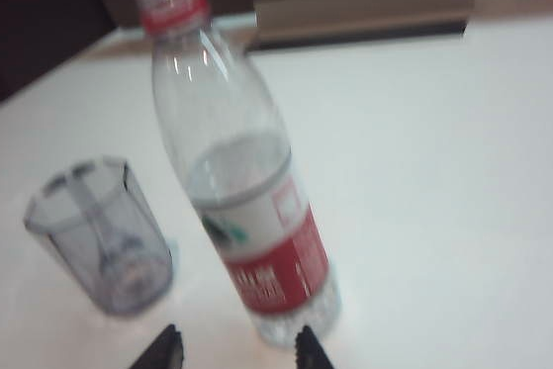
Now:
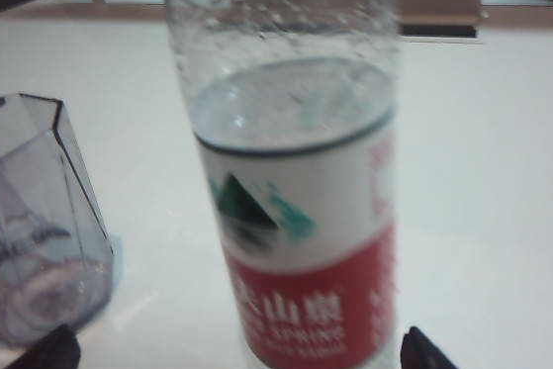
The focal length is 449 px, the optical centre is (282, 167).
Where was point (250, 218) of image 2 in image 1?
[217, 235]
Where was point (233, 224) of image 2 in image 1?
[212, 238]
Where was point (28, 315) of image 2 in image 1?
[124, 295]
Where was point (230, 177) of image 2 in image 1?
[205, 216]
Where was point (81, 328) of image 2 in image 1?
[157, 301]
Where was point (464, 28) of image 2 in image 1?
[456, 22]
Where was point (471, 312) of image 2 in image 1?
[399, 273]
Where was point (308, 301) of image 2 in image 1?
[258, 275]
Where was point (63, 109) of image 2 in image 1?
[128, 169]
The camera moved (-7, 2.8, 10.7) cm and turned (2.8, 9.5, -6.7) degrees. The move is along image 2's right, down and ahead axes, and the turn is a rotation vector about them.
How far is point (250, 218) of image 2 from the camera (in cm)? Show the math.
Match in image 1: (217, 235)
Lens distortion: small
Corrected for the turn = (217, 235) rotated by (-2.8, -9.5, 6.7) degrees = (128, 248)
Disparity in x = 128 − 250 = -122 px
Pixels from centre = 128 − 282 = -154 px
Depth = (focal length × move right − pixels from centre × move ahead) / disparity = (449 × (-7) − (-154) × 10.7) / (-122) = (-3143 − (-1647.8)) / (-122) = -1495.2 / (-122) = 12.3 cm
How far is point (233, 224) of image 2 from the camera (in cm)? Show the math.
Match in image 1: (212, 238)
Lens distortion: small
Corrected for the turn = (212, 238) rotated by (-2.8, -9.5, 6.7) degrees = (122, 251)
Disparity in x = 122 − 233 = -111 px
Pixels from centre = 122 − 282 = -160 px
Depth = (focal length × move right − pixels from centre × move ahead) / disparity = (449 × (-7) − (-160) × 10.7) / (-111) = (-3143 − (-1712)) / (-111) = -1431 / (-111) = 12.9 cm
